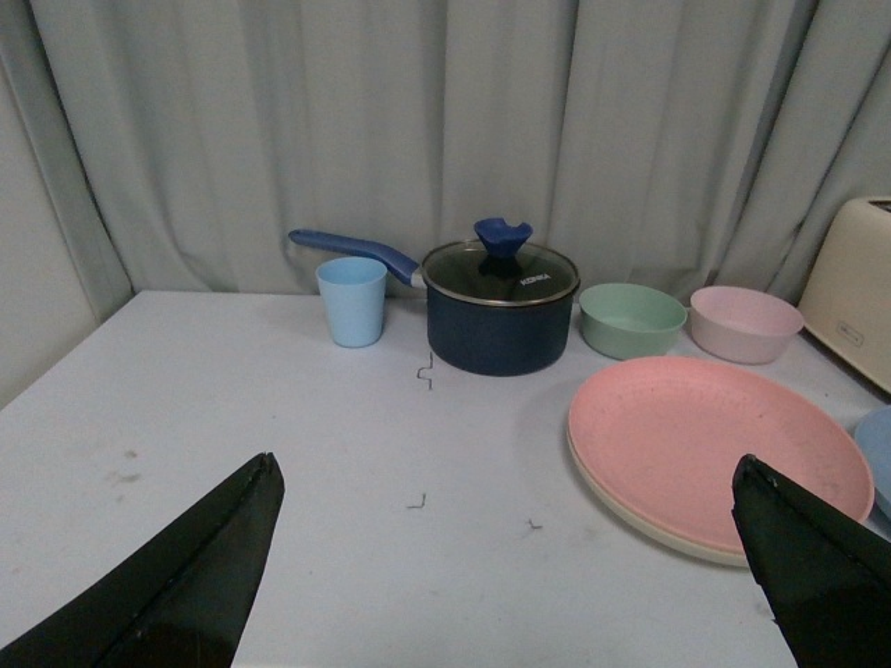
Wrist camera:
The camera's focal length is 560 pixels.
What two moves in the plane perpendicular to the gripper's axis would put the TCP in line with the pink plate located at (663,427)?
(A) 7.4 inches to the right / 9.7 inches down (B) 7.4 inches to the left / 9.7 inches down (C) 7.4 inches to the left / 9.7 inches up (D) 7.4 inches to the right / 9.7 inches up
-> (A) 7.4 inches to the right / 9.7 inches down
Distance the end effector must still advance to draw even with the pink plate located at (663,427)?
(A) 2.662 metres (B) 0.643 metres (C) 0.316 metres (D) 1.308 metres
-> (C) 0.316 metres
